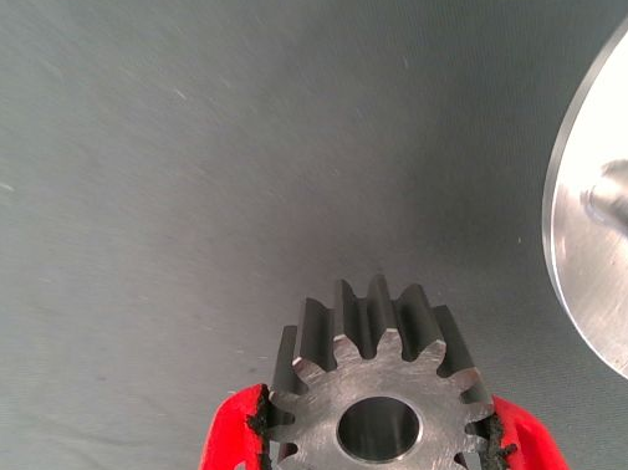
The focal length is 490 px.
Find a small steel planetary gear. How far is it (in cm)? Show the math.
Position in the image: (379, 393)
Edge pixels: (275, 376), (487, 415)
Size in pixels = √((487 − 275)² + (415 − 376)²) = 216 px
Real size ≈ 3.9 cm
Distance from the camera = focal length × real size / size in pixels = 490 × 3.9 / 216 = 8.8 cm
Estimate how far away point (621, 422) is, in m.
0.160
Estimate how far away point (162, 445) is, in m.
0.175
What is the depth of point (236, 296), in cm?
14.7
